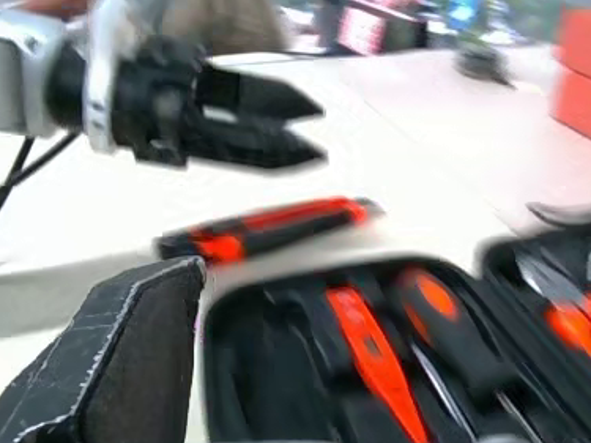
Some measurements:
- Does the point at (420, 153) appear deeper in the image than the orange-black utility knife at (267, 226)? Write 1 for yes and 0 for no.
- 1
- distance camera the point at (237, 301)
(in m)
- 0.316 m
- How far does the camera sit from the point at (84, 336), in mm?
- 69 mm
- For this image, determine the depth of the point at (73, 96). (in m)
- 0.329 m
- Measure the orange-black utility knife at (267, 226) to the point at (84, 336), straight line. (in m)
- 0.324 m
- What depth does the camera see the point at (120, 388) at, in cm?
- 6.7 cm
